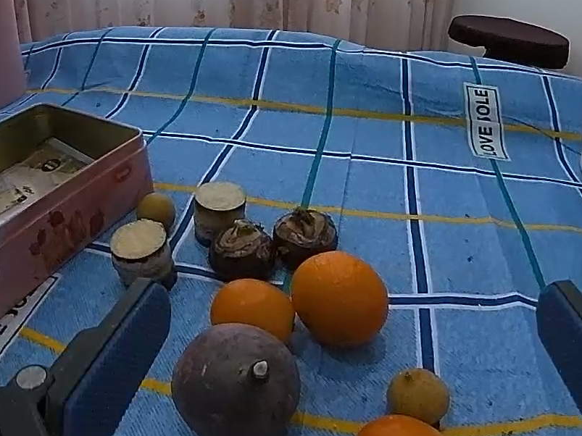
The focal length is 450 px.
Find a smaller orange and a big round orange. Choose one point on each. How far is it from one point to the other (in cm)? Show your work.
Smaller orange: pixel (251, 301), depth ≈ 19.0 cm
Big round orange: pixel (340, 298), depth ≈ 19.0 cm
Offset in the image plane ≈ 4.0 cm
Depth offset = 19.0 − 19.0 = 0.0 cm
Straight-line distance = √(offset in the image plane² + depth offset²) = √(4.0² + 0.0²) = 4.0 cm
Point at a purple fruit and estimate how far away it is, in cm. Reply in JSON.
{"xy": [235, 386], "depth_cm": 13.5}
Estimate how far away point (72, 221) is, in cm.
23.2
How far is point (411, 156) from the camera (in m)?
0.385
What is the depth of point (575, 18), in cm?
216.0
